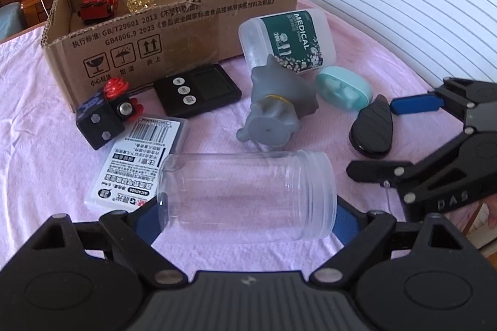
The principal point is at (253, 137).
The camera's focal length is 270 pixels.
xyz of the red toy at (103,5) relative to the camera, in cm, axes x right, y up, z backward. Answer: (-18.9, 16.5, -28.9)
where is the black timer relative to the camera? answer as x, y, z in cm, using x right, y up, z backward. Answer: (-3.9, 3.8, -23.7)
